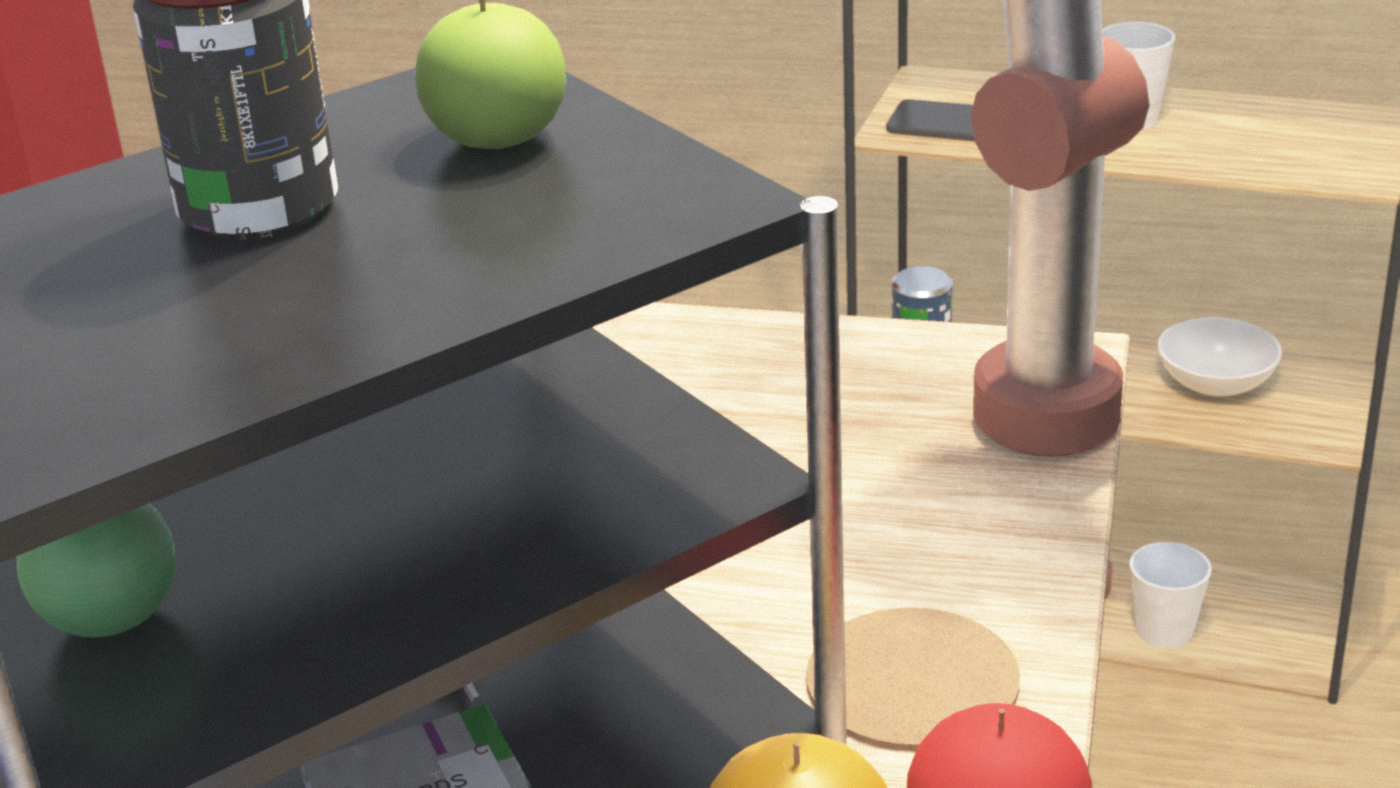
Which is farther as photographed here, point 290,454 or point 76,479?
point 290,454

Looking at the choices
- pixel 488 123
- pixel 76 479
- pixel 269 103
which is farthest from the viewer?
pixel 488 123

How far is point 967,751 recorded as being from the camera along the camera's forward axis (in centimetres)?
82.6

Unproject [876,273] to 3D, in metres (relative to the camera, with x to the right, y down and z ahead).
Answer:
(0.271, -0.185, 3.131)

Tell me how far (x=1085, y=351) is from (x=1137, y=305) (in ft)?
6.376

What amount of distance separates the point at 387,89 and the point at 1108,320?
7.190ft

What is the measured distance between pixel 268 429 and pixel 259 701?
13.0 cm

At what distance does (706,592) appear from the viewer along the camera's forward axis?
3.406 feet

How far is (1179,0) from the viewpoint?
402.6cm

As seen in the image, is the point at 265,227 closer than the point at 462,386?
Yes

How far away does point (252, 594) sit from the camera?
2.667ft

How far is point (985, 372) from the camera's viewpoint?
1139 millimetres

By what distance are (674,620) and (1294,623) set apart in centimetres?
153.1

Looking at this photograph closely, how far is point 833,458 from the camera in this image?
844mm

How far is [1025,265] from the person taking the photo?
1.089m

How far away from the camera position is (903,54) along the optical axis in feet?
7.367

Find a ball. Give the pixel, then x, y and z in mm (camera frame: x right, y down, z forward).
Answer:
(101, 574), at (-223, 67, 760)

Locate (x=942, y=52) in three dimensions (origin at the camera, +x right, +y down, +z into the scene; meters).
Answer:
(0.460, -0.648, 3.863)
